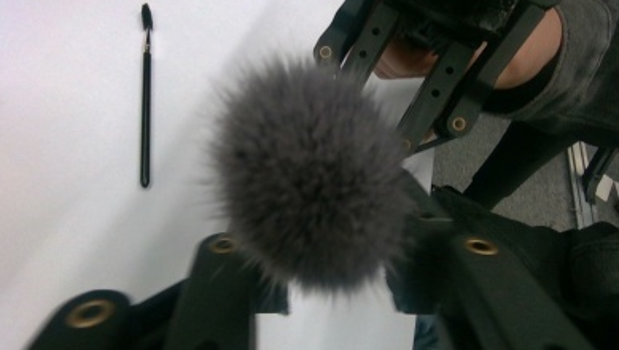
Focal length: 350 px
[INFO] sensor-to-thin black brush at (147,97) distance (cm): 24.4
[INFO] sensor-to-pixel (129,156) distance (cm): 22.4
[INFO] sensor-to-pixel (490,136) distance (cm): 109.4
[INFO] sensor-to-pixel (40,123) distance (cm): 22.0
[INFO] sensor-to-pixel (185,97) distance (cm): 25.6
